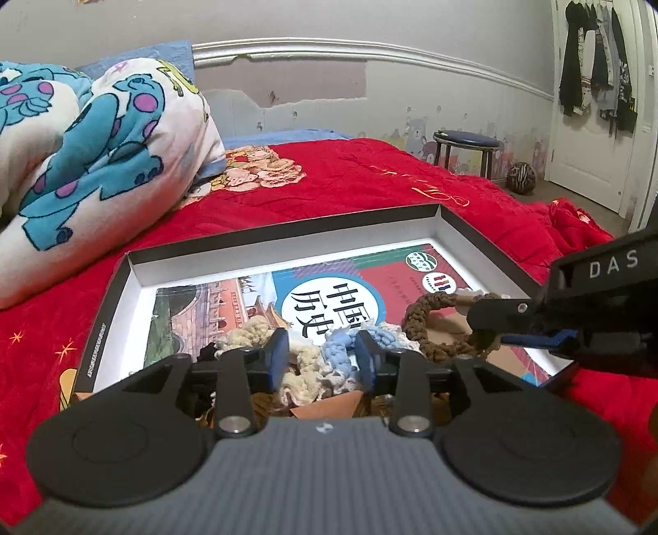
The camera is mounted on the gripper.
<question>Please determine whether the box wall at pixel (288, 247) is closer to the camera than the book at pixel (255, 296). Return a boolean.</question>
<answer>False</answer>
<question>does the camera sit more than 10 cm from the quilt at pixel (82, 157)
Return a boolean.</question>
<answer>True</answer>
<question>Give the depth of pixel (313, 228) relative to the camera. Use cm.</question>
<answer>28.6</answer>
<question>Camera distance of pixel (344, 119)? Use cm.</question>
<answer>123.4</answer>
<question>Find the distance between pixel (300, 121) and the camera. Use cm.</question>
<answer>115.8</answer>
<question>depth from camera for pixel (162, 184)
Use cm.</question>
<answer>34.4</answer>
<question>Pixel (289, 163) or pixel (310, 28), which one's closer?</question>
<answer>pixel (289, 163)</answer>
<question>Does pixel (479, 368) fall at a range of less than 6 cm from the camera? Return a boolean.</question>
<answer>False</answer>
